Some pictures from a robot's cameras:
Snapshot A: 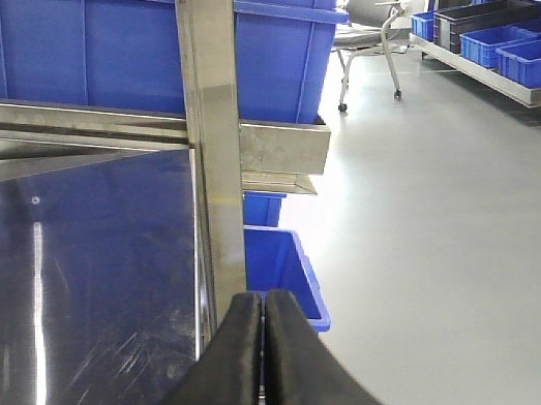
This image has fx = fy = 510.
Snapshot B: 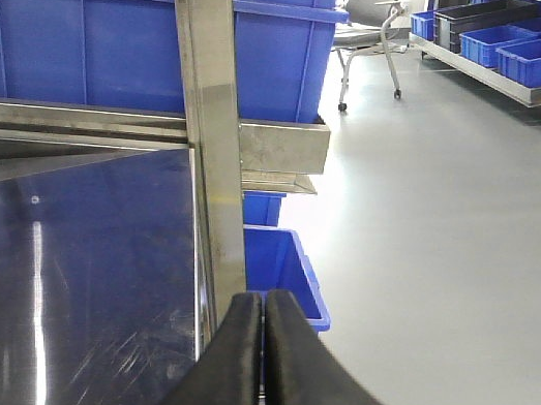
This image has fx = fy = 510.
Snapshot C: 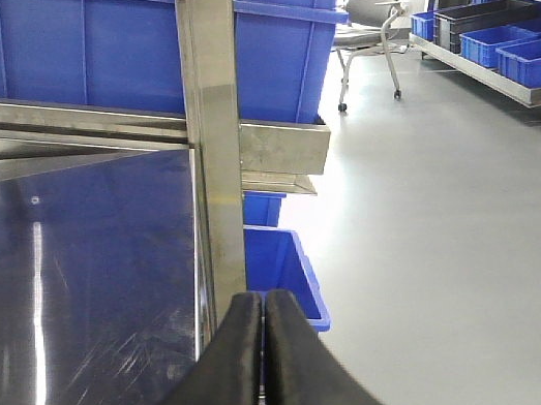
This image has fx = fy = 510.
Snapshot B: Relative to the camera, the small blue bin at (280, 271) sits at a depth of four feet.
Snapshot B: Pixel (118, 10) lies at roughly two feet from the camera.
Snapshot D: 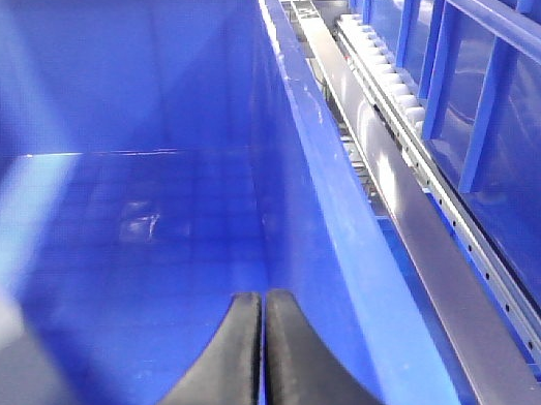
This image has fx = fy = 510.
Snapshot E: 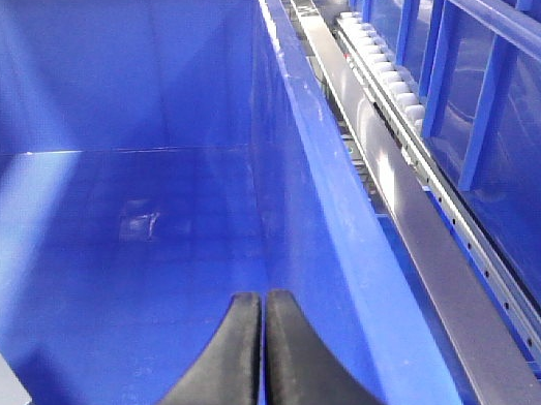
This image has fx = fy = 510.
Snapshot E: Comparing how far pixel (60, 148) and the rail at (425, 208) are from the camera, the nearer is the rail at (425, 208).
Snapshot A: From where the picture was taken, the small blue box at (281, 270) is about four feet away.
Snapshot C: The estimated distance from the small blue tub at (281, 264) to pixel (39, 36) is three feet.
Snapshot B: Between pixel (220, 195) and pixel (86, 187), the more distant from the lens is pixel (220, 195).
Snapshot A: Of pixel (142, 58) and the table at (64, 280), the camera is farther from pixel (142, 58).
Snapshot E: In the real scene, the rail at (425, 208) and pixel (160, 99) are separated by one foot, point to point.
